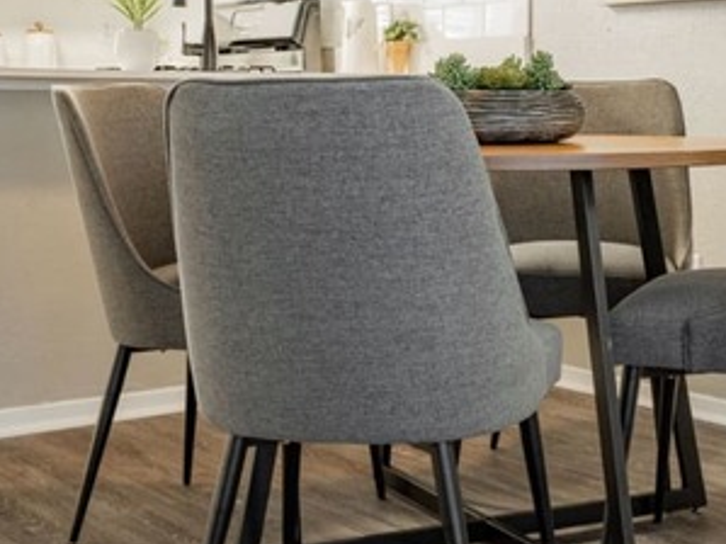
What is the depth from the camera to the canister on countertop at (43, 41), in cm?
560.9
